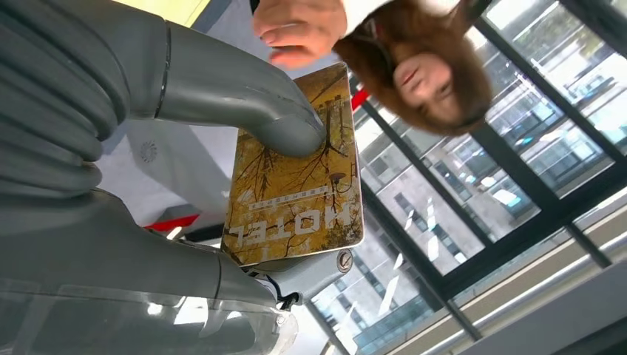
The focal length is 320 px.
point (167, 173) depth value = 1.3 meters.
